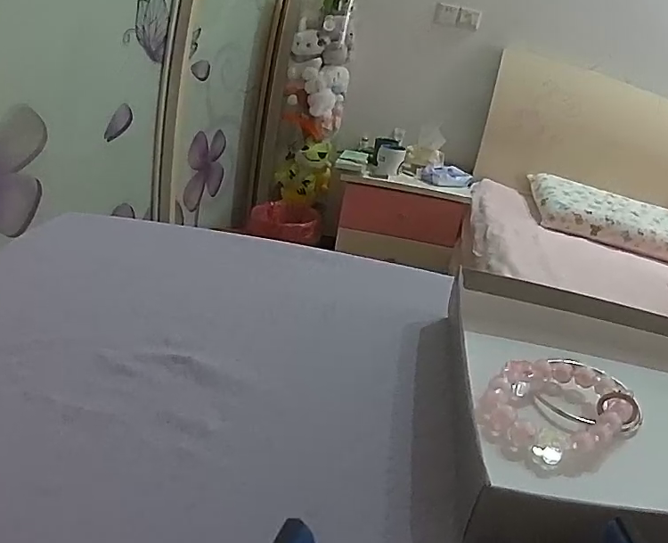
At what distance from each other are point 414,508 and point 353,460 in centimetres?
3.6

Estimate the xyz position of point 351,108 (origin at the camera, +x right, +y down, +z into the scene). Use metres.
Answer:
(0.046, -0.670, 2.186)

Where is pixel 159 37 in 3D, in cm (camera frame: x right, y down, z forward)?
(-46.8, -61.2, 127.3)

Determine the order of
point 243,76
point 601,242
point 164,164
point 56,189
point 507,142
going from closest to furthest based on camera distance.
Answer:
point 56,189 → point 164,164 → point 601,242 → point 243,76 → point 507,142

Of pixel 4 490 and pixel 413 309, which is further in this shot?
pixel 413 309

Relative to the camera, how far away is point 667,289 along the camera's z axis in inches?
56.22

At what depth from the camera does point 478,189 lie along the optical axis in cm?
199.0

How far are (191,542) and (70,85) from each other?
105.6 cm

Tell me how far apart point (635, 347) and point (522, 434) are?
0.16 metres

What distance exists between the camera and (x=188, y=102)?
4.930ft

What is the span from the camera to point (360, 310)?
1.167ft

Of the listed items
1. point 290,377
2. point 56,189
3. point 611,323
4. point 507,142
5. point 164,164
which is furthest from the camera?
point 507,142

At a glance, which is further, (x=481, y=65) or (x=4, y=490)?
(x=481, y=65)

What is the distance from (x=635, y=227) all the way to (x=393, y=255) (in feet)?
2.85

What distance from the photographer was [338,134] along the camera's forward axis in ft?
7.33

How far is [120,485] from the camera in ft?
0.64

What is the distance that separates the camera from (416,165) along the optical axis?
206.1cm

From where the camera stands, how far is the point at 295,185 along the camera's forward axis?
2.12 m

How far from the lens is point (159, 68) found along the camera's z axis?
1329mm

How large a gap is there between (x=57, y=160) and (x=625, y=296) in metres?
1.40

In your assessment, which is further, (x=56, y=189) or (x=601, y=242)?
(x=601, y=242)

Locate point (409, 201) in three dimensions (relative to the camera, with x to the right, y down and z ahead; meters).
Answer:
(0.258, -0.249, 1.927)

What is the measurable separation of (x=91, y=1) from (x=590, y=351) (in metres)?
1.10
